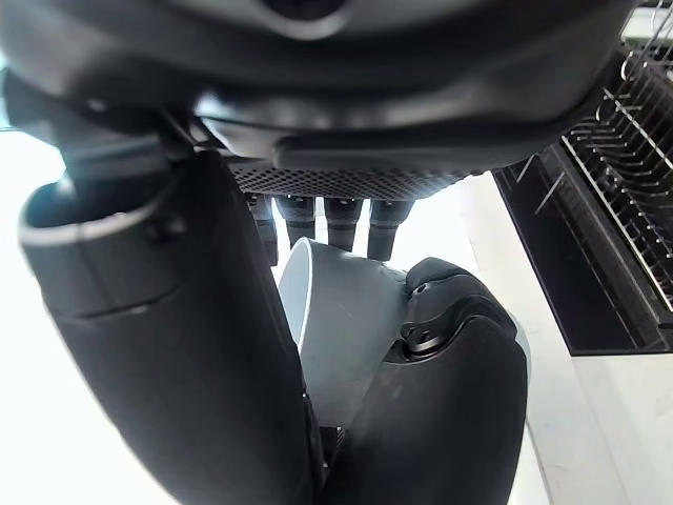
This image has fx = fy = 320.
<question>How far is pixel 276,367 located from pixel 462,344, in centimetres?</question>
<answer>I'd say 5 centimetres.</answer>
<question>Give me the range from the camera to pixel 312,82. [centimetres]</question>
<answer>The depth is 4 centimetres.</answer>
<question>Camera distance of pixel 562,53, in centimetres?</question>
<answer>Roughly 4 centimetres from the viewpoint.</answer>
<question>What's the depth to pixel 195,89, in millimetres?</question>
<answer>Somewhere near 44 millimetres.</answer>
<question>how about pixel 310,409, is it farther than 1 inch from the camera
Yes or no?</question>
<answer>Yes</answer>
